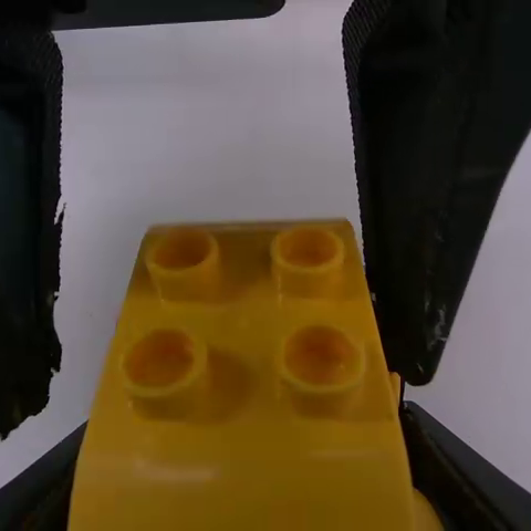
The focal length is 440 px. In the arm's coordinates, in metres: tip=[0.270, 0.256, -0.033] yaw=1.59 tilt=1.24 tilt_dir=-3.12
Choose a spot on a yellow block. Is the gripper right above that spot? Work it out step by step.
Yellow block: at (246, 408)
Where the gripper would land: (261, 429)
Offset right in the image: about 0.000 m
Offset up in the image: about -0.017 m (as if seen from straight overhead; perspective puts the point's pixel above the landing spot)
Image right, in the arm's axes = (cos(yaw), sin(yaw)) = (cos(1.59), sin(1.59)) = (-0.019, 1.000)
Image up, in the arm's axes = (-sin(yaw), cos(yaw)) = (-1.000, -0.019)
Move = offset right * image right + offset up * image up = 0.000 * (-0.019, 1.000) + (-0.017) * (-1.000, -0.019) = (0.017, 0.000) m
Target = tip + move = (0.270, 0.256) + (0.017, 0.000) = (0.287, 0.256) m
Length of the move = sqrt(0.017^2 + 0.000^2) = 0.017 m
Lined up (within 0.02 m)? 0.017 < 0.02, so yes
